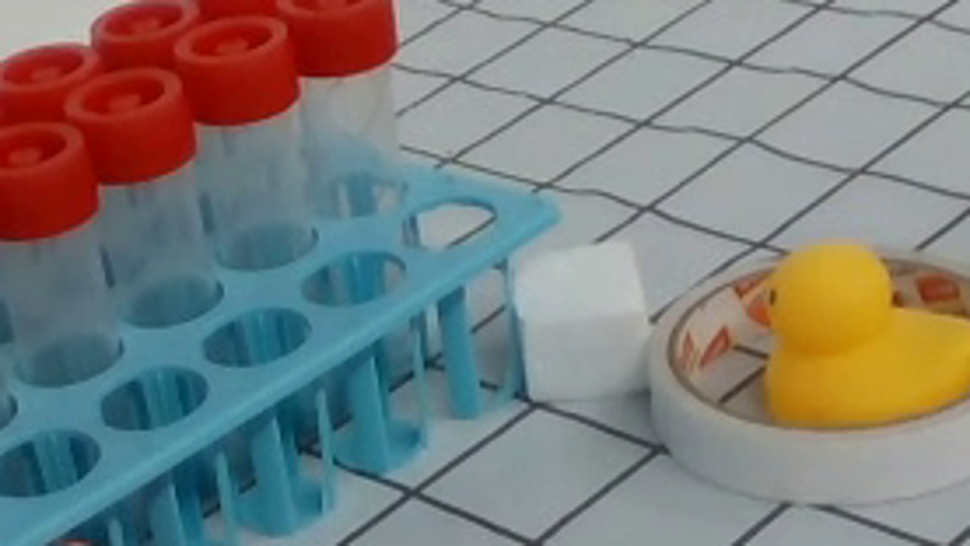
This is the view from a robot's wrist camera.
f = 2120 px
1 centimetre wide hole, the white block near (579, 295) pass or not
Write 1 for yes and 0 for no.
0
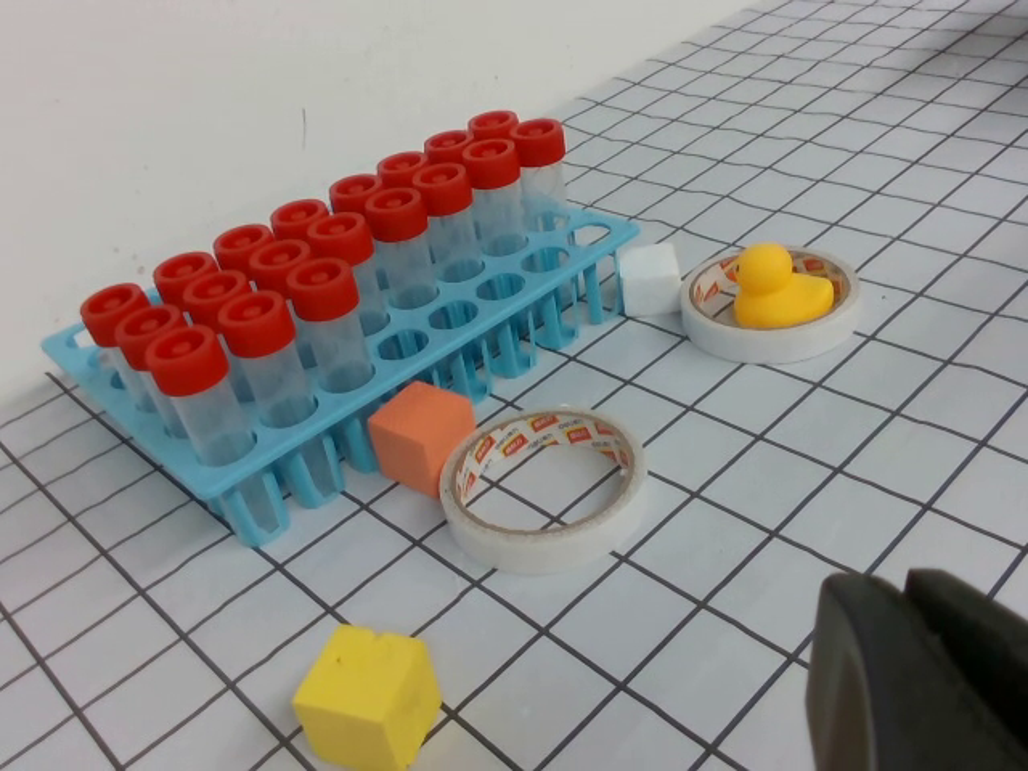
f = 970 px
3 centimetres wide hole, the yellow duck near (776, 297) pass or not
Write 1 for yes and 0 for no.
0
